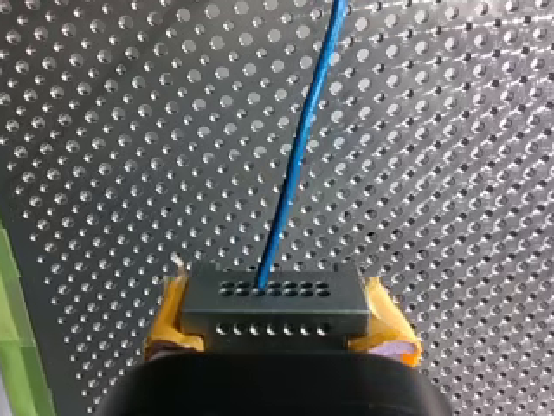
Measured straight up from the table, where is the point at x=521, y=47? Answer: It's 0.000 m up.
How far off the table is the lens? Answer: It's 0.381 m up.
